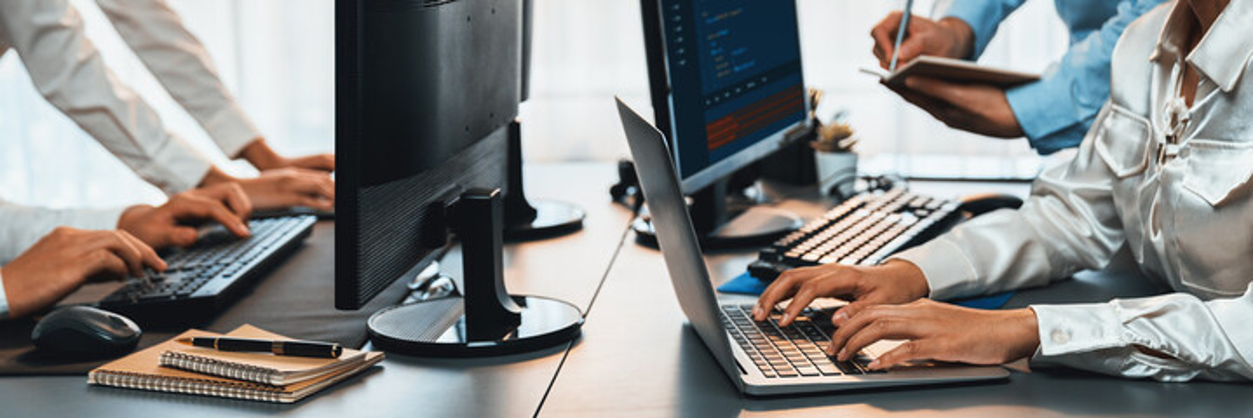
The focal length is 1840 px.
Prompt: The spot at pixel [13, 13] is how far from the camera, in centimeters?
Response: 207.3 centimeters

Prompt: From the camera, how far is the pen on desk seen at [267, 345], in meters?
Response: 1.483 meters

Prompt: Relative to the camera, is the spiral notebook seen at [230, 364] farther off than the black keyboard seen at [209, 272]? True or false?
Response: false

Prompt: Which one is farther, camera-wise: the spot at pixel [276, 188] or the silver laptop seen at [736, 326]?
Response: the spot at pixel [276, 188]

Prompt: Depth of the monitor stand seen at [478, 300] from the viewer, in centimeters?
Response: 157.9 centimeters

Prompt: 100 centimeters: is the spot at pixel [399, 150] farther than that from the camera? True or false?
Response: true

